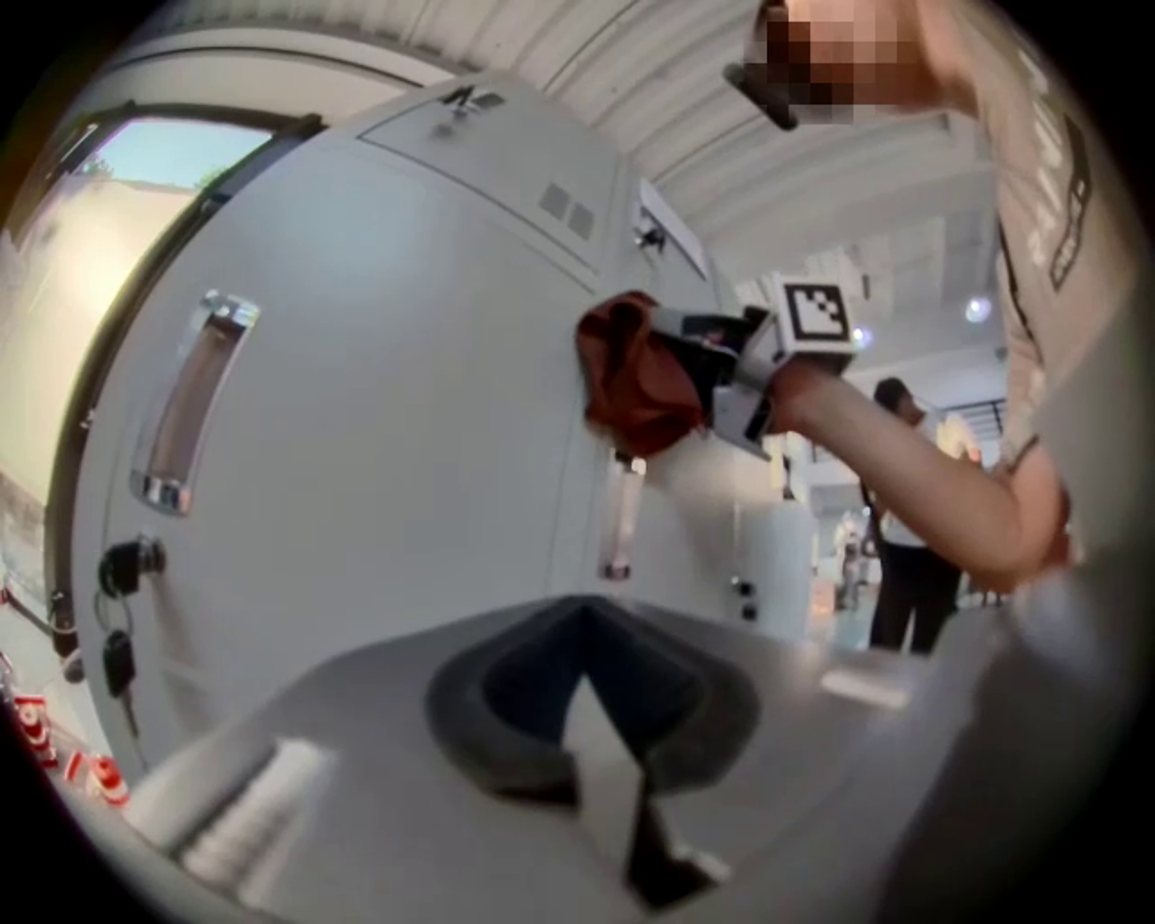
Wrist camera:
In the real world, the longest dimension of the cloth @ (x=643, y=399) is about 0.13 m.
